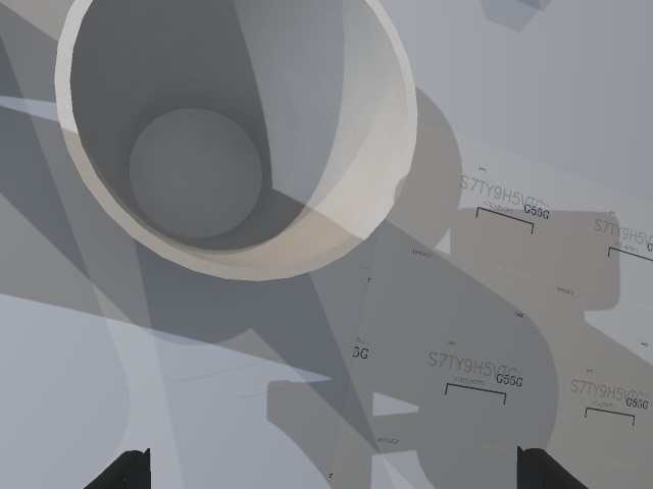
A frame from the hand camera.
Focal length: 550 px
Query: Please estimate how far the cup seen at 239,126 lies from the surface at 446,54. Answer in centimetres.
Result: ~12 cm
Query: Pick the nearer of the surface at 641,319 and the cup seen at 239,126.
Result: the cup seen at 239,126
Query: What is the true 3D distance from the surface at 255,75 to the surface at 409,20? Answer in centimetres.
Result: ~12 cm
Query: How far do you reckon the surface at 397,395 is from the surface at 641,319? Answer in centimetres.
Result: ~16 cm
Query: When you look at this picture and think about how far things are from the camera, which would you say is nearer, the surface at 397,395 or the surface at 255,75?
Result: the surface at 255,75
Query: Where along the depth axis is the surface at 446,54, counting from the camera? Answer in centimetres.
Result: ~29 cm
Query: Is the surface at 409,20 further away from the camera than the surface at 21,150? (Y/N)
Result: Y
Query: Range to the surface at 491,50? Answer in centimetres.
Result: ~30 cm
